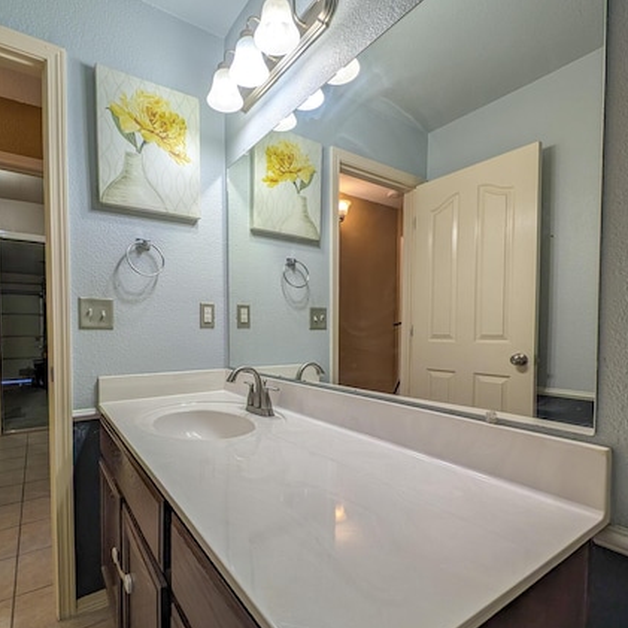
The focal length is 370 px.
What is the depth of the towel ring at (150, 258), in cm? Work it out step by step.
Edge pixels: (129, 245), (161, 272)
Physical span: about 16.5 cm
Span in pixels = sqrt((161 - 129)^2 + (272 - 245)^2) = 42 px
Depth = focal length * physical span / span in pixels = 370 * 16.5 / 42 = 145.4 cm
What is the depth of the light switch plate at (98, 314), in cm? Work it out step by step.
Edge pixels: (78, 314), (113, 314)
Physical span: about 13.1 cm
Span in pixels = 113 - 78 = 35 px
Depth = focal length * physical span / span in pixels = 370 * 13.1 / 35 = 138.5 cm
